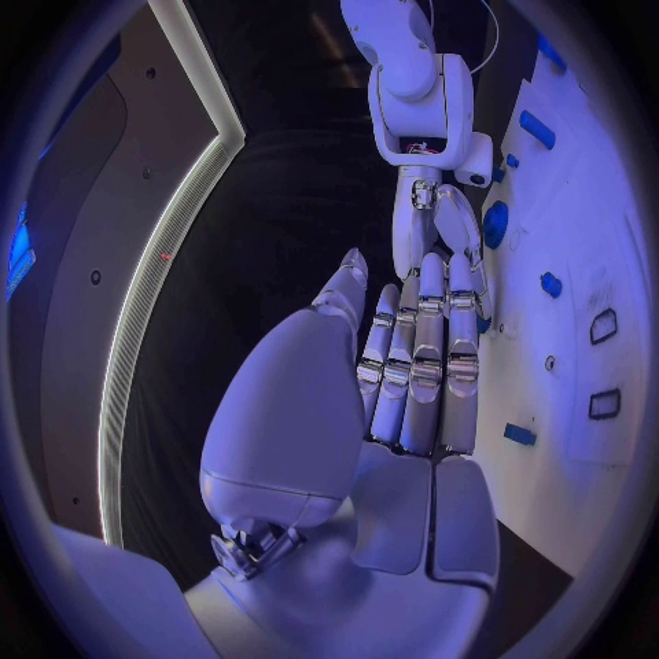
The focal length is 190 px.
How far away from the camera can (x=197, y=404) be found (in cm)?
69.1

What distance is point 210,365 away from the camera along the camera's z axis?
2.339 ft

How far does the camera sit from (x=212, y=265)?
80.3 centimetres

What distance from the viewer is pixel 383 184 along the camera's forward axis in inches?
28.62

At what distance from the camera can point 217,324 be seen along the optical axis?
0.741 m

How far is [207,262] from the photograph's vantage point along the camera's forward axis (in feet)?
2.658

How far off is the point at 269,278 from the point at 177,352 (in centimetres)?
58.5

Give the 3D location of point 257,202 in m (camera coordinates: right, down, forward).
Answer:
(-0.391, -0.527, 0.826)

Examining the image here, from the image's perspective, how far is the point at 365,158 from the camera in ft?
2.509

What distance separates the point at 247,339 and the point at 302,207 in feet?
1.709

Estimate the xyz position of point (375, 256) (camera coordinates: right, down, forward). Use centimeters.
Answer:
(15.9, -23.0, 68.5)

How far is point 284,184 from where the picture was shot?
81.8cm

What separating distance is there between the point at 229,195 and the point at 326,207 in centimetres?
61.3

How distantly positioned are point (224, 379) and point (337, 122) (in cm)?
124.1

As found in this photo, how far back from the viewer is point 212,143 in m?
0.802

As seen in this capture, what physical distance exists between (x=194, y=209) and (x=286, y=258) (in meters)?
0.753

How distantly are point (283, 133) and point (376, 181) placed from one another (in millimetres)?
711

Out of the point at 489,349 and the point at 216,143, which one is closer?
the point at 489,349

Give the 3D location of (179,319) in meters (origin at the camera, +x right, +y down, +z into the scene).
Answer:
(-0.810, -0.050, 0.781)

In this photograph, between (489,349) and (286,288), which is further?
(286,288)

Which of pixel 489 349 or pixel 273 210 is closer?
pixel 489 349
